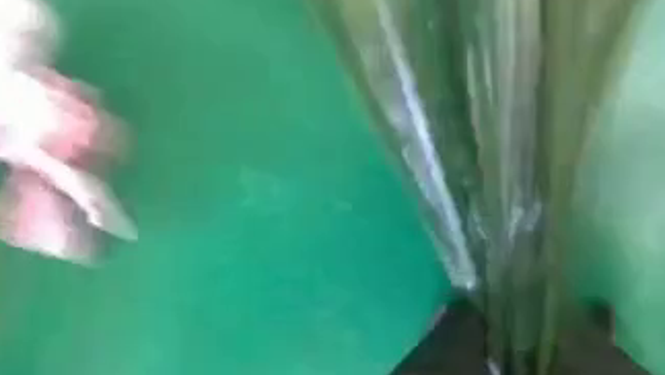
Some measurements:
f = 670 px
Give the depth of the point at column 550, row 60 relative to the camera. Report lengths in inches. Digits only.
3.6
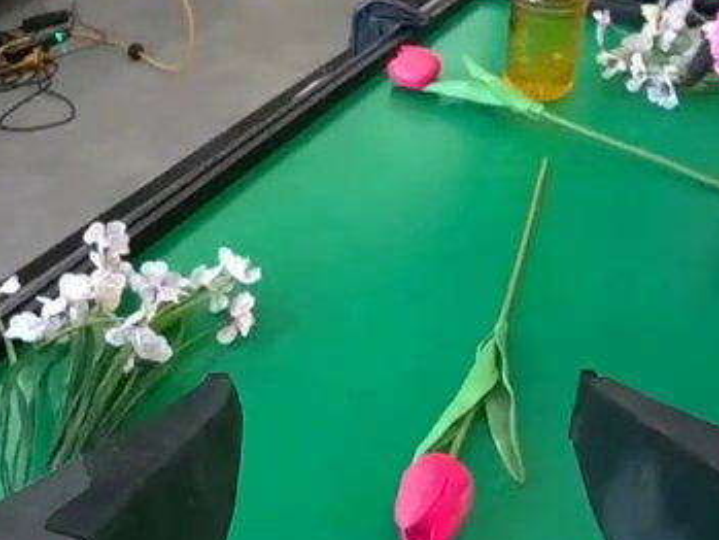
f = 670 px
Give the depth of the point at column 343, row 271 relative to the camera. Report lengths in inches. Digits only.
17.9
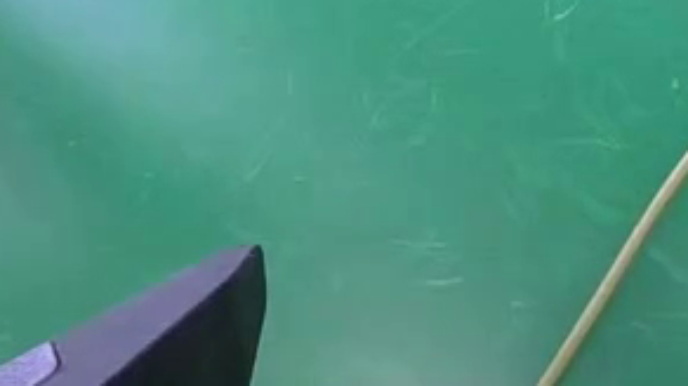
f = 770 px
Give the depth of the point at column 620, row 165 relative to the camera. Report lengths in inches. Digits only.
10.7
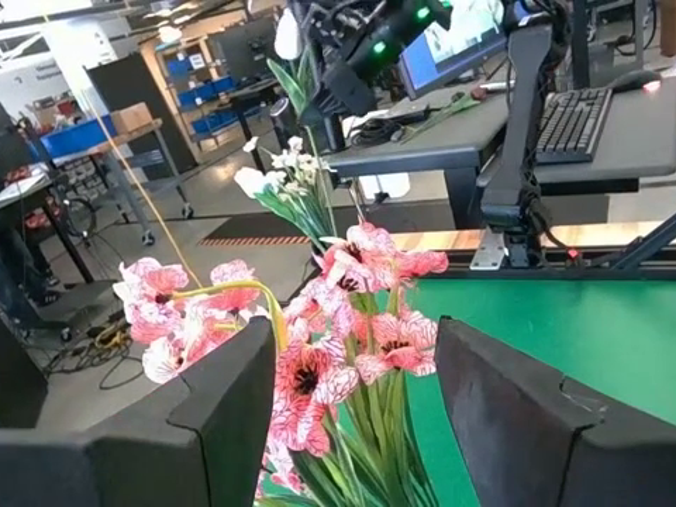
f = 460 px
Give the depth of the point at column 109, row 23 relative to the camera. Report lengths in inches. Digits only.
205.4
